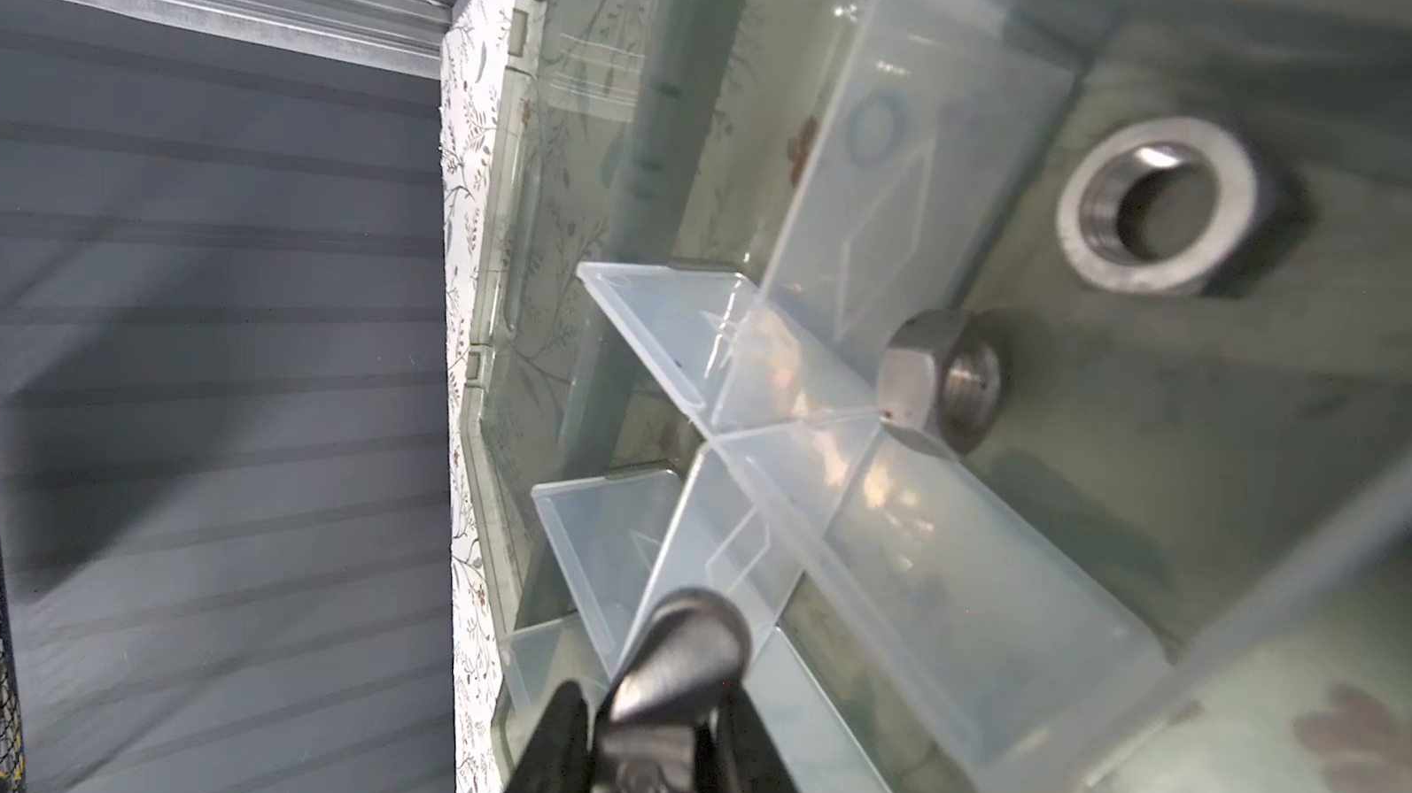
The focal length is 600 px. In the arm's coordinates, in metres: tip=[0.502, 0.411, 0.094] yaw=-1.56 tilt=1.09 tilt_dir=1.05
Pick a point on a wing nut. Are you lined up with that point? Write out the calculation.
Wing nut: at (663, 737)
Where the gripper would land, going straight down: (934, 611)
Error right in the picture ≈ 0.010 m (measured parallel to the ground, though from here the point appears left of the landing spot)
Error up in the picture ≈ 0.002 m
Picture right, in the arm's axes = (cos(yaw), sin(yaw)) = (cos(-1.56), sin(-1.56)) = (0.011, -1.000)
Picture up, in the arm's axes = (-sin(yaw), cos(yaw)) = (1.000, 0.011)
Move = error right × picture right + error up × picture up = 0.010 × (0.011, -1.000) + 0.002 × (1.000, 0.011) = (0.002, -0.010) m
New position = tip + move = (0.502, 0.411) + (0.002, -0.010) = (0.504, 0.401) m
Distance to move = √(0.002² + (-0.010)²) = 0.010 m
Lined up (within 0.02 m)? 0.010 < 0.02, so yes
